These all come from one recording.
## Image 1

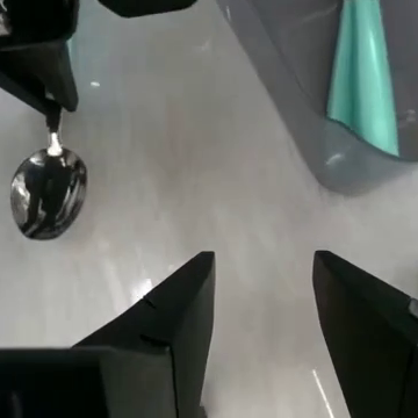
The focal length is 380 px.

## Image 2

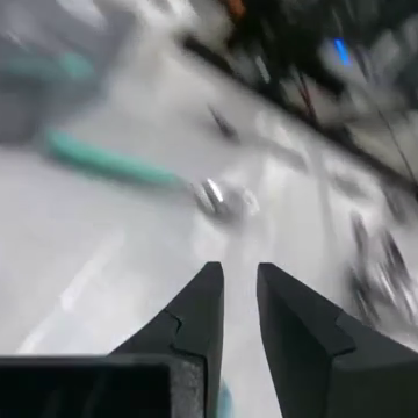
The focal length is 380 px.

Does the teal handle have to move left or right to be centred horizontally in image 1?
left
